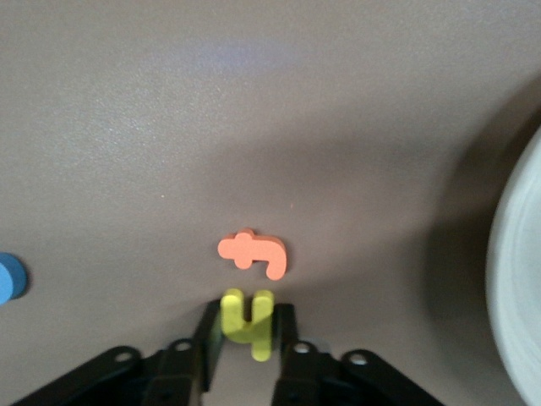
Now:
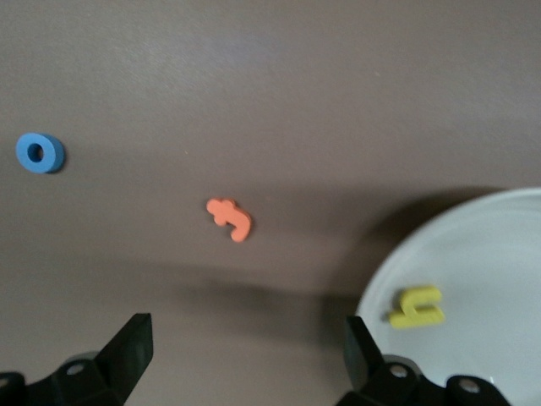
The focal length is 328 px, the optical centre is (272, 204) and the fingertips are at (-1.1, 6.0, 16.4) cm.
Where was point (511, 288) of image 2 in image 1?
out of view
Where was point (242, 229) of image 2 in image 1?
[278, 260]
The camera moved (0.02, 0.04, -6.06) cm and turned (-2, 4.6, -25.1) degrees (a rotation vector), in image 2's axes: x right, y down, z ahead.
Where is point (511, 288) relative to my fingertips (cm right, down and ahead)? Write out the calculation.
In image 1: out of view, so can't triangulate
Depth ≈ 20.9 cm
Right of the camera ≈ 15.4 cm
Down from the camera ≈ 5.4 cm
Offset = (right, down, depth) − fingertips = (15.4, 5.4, 20.9) − (-1.1, 6.0, 16.4) = (16.5, -0.6, 4.5) cm
Between the fingers? no
